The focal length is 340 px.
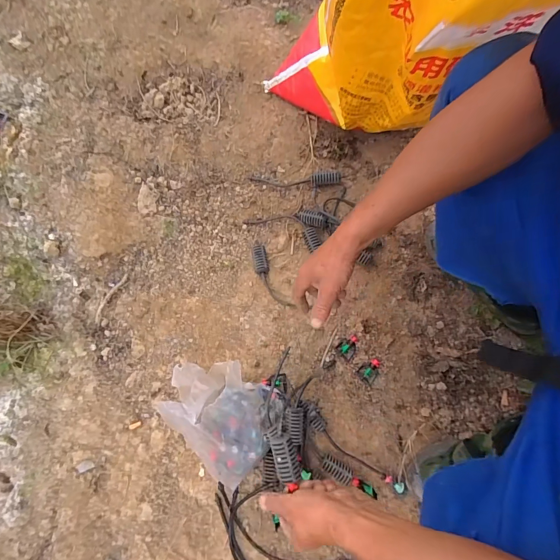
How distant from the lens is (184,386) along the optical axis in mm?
594

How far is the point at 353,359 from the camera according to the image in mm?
668

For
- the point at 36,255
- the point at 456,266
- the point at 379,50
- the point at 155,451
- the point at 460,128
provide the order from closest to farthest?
the point at 460,128 < the point at 379,50 < the point at 456,266 < the point at 155,451 < the point at 36,255

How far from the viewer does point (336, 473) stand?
0.595 metres

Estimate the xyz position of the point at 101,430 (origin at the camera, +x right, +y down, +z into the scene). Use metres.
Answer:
(-0.342, 0.289, 0.659)

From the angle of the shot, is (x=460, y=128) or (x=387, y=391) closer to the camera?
(x=460, y=128)

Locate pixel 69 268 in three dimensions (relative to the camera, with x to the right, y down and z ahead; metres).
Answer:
(-0.439, -0.023, 0.717)

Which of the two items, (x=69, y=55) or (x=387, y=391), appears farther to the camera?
(x=69, y=55)

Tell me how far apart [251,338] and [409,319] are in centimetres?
31.1

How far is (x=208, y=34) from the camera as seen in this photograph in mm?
787

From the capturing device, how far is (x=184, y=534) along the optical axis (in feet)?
2.012

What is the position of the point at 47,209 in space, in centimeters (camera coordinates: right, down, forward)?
(-49.4, -14.9, 72.9)

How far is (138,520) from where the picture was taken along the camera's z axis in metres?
0.623

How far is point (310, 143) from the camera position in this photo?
0.753m

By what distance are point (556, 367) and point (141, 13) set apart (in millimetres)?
1023

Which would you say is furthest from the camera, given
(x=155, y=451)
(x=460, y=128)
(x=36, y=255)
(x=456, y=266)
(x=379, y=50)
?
(x=36, y=255)

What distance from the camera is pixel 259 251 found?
2.267 ft

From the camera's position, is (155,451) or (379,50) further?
(155,451)

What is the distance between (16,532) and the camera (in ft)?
2.056

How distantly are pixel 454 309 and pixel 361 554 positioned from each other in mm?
466

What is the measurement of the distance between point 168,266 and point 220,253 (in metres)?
0.113

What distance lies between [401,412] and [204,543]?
426 millimetres

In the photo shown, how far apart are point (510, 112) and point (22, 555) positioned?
97.0 centimetres
